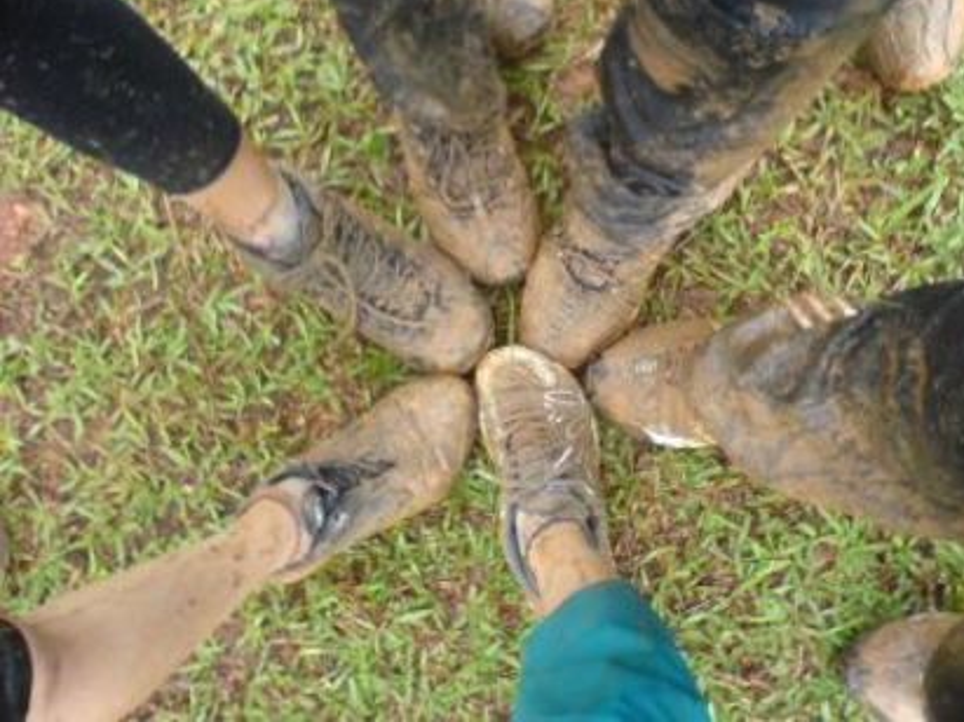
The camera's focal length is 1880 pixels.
(1) I'd like to know the width of the sneaker @ [381, 284].
Solution: 0.10 metres
(2) how long the sneaker @ [381, 284] in real life
Solution: 0.26 metres
(3) Please report the distance between the lens and the sneaker @ [381, 284].
Solution: 1.80 metres
